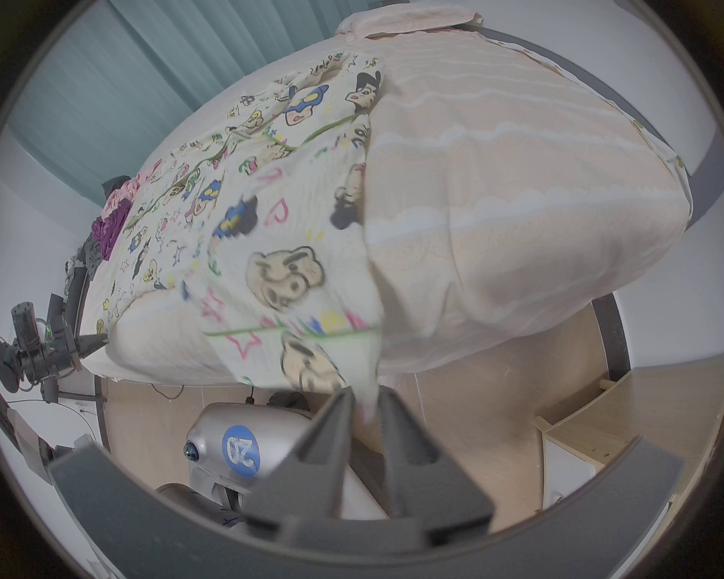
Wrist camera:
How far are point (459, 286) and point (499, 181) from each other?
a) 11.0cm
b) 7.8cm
b) 7.8cm
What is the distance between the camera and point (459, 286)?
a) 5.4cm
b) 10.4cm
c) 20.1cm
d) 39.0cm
b) 10.4cm
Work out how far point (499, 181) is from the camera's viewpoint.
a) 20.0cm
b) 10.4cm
b) 10.4cm
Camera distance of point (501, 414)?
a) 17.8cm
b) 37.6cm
b) 37.6cm
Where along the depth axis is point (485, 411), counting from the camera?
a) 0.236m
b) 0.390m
b) 0.390m
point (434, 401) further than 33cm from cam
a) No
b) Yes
b) Yes
